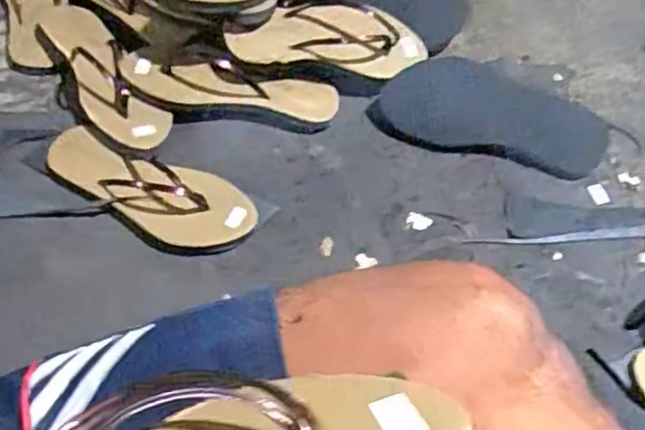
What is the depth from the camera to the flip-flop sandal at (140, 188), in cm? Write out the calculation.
Edge pixels: (46, 155), (253, 232)
Actual size across the line of sight: about 23.3 cm
Size in the image = sqrt((253 - 46)^2 + (232 - 155)^2) = 221 px
Focal length: about 650 px
Depth = focal length * actual size / size in the image = 650 * 23.3 / 221 = 68.5 cm
